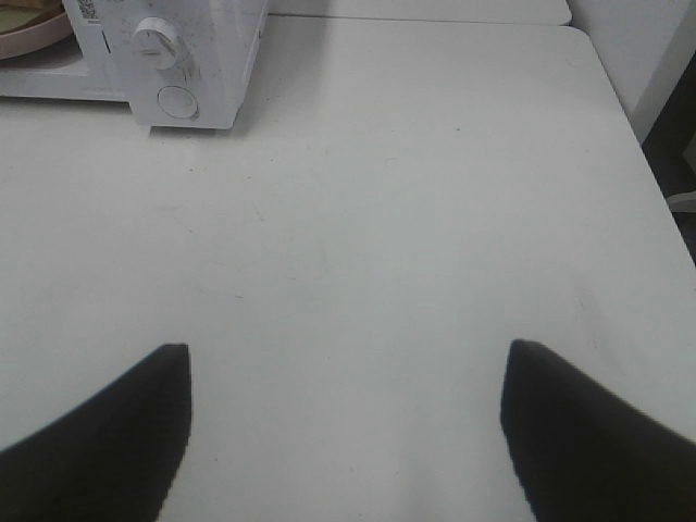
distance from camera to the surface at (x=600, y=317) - 16 inches
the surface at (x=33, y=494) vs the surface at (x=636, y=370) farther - The surface at (x=636, y=370)
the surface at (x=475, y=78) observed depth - 24 inches
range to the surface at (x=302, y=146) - 21 inches
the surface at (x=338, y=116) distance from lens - 22 inches
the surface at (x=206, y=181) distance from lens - 20 inches
